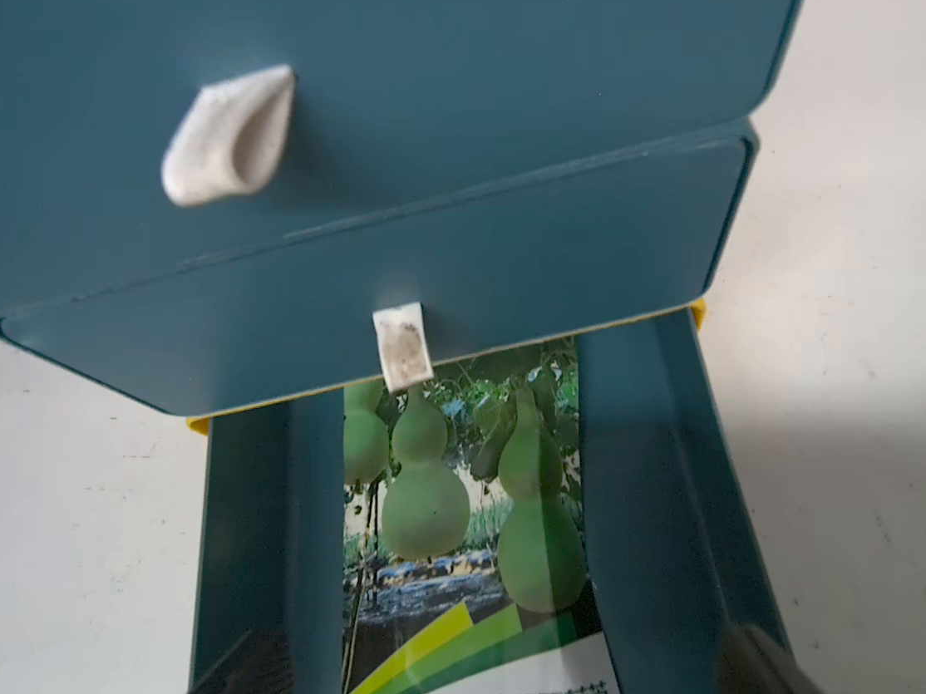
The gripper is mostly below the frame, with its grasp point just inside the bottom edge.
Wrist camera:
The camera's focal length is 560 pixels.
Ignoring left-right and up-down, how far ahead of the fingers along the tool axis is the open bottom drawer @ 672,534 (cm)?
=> 10.9 cm
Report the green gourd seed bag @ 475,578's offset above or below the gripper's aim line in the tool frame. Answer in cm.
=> 9.7 cm down
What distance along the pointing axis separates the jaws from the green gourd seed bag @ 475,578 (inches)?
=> 4.0 in
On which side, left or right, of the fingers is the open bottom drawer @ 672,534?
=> Right
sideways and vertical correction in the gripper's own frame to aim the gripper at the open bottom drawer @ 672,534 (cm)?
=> 7.1 cm right, 8.0 cm down
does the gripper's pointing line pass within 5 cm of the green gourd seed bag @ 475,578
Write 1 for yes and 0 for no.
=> 0
